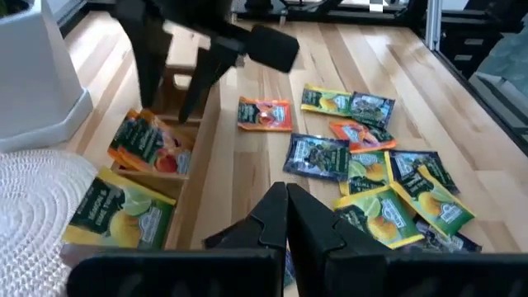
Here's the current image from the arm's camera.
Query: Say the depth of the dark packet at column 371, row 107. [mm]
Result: 406 mm
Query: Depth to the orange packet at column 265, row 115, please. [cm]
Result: 38.2 cm
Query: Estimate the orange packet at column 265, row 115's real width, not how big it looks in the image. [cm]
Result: 7.4 cm
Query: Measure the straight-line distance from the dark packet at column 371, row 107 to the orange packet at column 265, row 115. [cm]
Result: 16.5 cm
